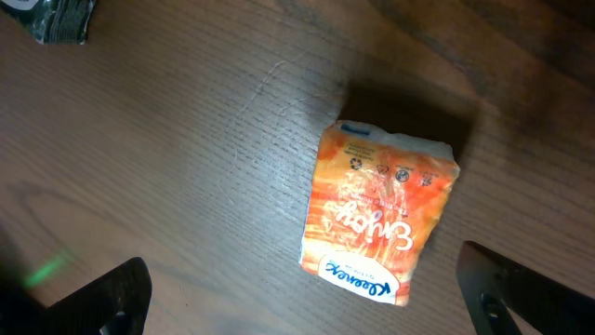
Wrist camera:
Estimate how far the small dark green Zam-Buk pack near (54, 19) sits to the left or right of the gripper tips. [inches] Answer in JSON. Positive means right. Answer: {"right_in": -4.6}
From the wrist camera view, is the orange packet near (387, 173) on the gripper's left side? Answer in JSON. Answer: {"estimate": false}
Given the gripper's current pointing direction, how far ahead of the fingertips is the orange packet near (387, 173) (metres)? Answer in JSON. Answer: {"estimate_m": 0.029}
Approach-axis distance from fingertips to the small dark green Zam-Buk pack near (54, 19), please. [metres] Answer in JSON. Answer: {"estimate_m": 0.089}
